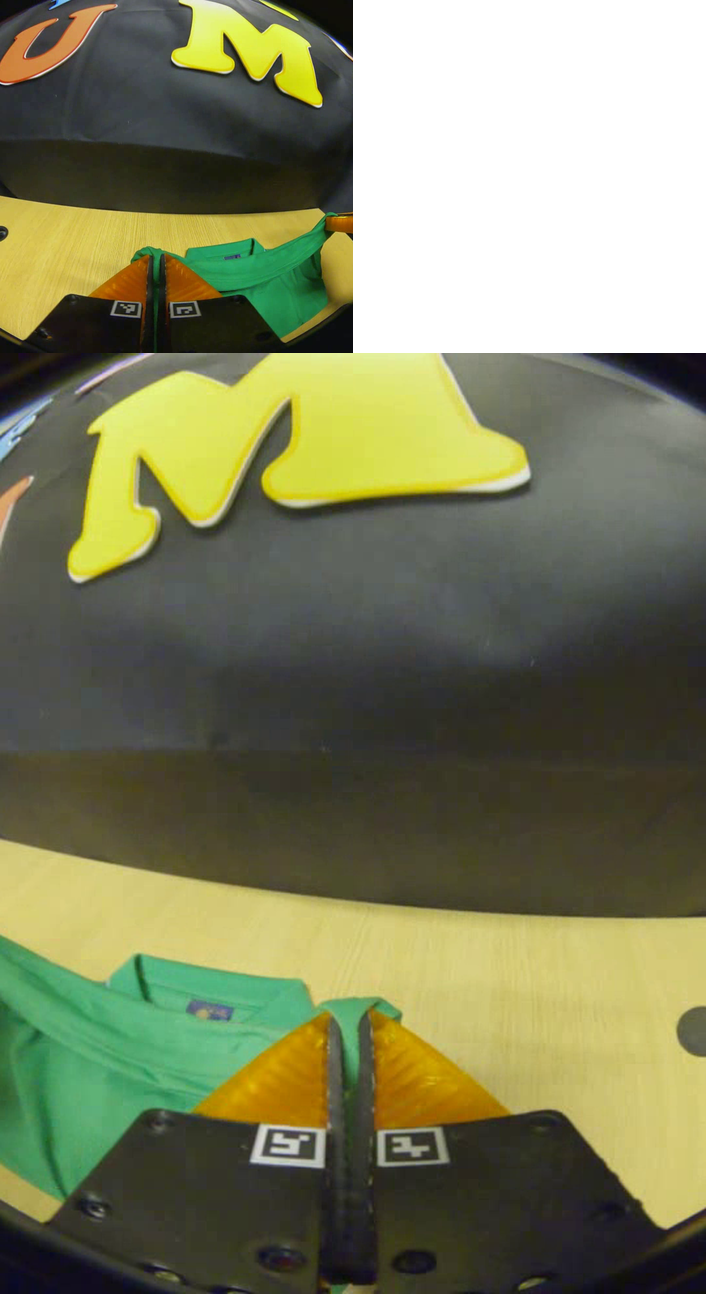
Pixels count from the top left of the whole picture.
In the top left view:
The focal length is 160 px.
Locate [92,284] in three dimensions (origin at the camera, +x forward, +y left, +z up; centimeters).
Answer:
(14.9, 11.4, -17.6)

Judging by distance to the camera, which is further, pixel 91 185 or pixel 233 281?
pixel 91 185

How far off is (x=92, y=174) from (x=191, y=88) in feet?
0.74

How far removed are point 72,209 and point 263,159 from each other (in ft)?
1.35

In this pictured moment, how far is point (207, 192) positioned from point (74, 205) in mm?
272

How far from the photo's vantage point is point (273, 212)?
37.8 cm

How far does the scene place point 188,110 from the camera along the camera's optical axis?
217mm

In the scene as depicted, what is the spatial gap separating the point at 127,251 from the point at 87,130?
0.23m

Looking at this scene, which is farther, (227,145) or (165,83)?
(227,145)

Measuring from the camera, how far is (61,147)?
20.3 centimetres

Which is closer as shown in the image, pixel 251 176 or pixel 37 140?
pixel 37 140

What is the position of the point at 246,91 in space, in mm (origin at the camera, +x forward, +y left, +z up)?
(212, -122, 163)

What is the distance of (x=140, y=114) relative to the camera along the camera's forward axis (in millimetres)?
208

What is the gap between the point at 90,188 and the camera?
0.25 metres

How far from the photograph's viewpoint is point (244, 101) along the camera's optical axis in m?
0.22

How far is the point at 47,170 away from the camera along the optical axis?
0.22m

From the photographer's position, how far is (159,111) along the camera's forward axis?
0.21 m
